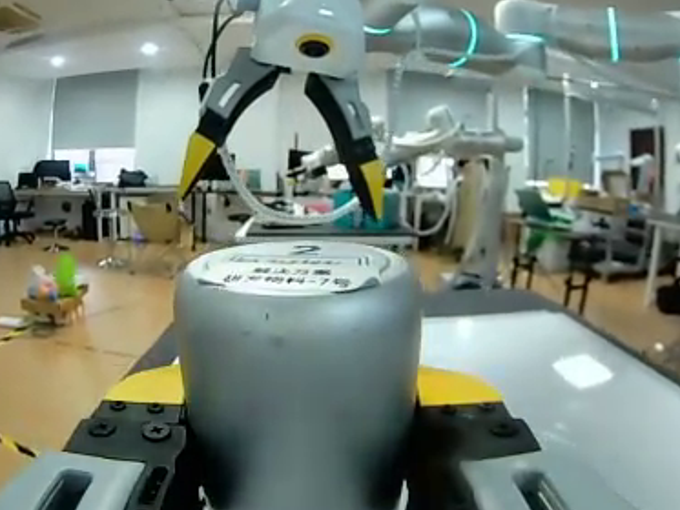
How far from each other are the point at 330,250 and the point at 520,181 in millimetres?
5007

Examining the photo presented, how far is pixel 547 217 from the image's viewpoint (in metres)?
2.21

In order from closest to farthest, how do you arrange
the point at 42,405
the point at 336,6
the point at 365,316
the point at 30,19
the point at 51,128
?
1. the point at 365,316
2. the point at 336,6
3. the point at 42,405
4. the point at 30,19
5. the point at 51,128

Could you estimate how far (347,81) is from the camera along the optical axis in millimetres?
303

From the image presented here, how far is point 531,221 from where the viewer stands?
226.9 cm

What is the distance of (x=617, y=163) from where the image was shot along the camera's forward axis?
406.1cm

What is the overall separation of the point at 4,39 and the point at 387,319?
16.837 feet

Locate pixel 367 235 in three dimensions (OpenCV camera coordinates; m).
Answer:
(0.107, -0.073, 1.503)

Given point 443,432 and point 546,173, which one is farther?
point 546,173

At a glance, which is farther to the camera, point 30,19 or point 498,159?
point 30,19

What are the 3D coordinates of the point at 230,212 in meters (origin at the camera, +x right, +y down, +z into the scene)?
(-1.355, -0.517, 4.639)

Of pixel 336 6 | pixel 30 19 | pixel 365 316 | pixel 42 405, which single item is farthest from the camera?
pixel 30 19

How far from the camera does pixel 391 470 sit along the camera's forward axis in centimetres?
7.6

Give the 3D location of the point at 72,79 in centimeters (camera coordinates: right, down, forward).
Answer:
(-387.4, -243.8, 415.7)

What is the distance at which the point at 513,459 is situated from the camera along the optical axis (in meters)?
0.06

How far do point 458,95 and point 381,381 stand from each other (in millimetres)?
5407

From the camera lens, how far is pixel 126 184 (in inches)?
174.79

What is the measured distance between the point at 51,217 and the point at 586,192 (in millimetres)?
6838

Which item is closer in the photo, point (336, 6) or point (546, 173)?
point (336, 6)

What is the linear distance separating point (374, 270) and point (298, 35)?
22.5 centimetres

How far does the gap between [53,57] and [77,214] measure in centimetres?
216.6

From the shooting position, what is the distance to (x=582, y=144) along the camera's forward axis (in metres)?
4.30

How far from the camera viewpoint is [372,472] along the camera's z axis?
7.2cm
